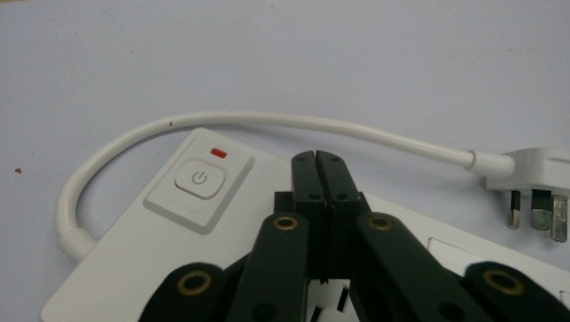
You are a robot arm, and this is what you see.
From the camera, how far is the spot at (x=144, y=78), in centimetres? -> Roughly 18.4 cm
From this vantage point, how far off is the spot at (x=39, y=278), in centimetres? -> Roughly 11.5 cm
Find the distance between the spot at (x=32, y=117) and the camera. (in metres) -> Roughly 0.162 m
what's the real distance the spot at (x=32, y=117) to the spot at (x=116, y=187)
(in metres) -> Roughly 0.073 m
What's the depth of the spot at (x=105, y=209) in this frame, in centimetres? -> Roughly 13.3 cm
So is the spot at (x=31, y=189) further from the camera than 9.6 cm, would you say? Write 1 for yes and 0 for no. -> 1
